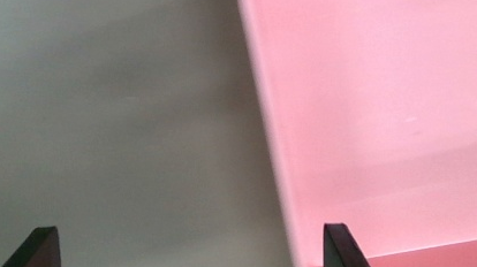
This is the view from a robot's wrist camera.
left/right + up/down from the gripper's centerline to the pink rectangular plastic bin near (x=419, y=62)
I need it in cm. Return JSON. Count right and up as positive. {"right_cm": 17.9, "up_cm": 4.1}
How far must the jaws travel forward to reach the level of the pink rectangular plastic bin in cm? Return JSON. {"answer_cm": 21.3}
